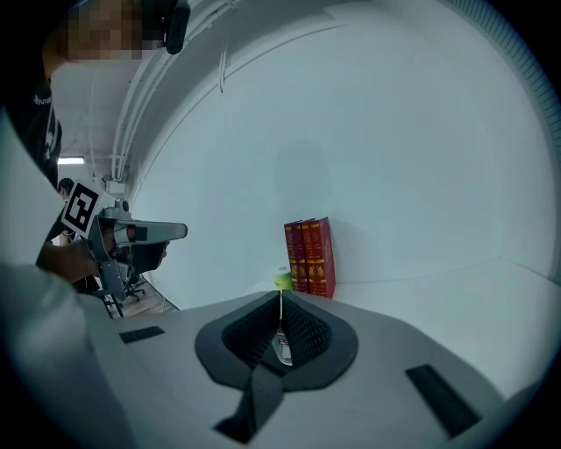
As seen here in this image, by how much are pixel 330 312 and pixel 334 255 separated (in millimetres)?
452

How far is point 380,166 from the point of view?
36.9 cm

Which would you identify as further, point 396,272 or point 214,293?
point 214,293

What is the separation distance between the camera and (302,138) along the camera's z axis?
47.3 cm

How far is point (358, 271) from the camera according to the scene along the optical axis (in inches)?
17.52

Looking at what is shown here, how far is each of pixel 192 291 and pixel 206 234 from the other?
0.733 meters

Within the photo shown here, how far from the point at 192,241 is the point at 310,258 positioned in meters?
0.953

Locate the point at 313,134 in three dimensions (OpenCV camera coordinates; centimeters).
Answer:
(12.6, -35.5, 45.3)

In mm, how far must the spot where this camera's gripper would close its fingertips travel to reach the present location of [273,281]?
542

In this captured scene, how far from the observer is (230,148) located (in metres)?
0.640

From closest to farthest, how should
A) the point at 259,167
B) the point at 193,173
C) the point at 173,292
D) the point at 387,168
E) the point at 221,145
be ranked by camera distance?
the point at 387,168 < the point at 259,167 < the point at 221,145 < the point at 193,173 < the point at 173,292

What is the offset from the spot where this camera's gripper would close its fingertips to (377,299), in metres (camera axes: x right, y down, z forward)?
(0.309, 0.181, 0.223)

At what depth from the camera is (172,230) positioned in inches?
6.67

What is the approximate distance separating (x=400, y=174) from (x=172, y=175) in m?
1.582

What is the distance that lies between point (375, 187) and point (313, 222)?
0.901 ft

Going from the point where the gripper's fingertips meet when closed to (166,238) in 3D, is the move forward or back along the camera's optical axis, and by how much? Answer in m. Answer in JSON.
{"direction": "forward", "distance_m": 0.055}

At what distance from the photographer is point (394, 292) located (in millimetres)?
328

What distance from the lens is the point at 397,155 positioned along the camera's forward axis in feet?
1.102

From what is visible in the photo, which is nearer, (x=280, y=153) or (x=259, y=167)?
(x=280, y=153)

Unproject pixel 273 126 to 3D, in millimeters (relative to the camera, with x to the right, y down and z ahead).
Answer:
(-33, -445, 518)

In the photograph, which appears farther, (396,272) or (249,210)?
(249,210)

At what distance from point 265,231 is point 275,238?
0.061 meters

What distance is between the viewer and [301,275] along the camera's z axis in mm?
366

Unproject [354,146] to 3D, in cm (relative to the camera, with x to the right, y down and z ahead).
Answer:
(26.2, -27.9, 39.7)

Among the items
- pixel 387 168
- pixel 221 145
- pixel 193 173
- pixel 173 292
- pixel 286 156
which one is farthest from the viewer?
pixel 173 292

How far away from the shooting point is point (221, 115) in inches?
25.56

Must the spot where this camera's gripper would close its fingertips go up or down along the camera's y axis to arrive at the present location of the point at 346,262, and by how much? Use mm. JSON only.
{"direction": "down", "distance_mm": 89}
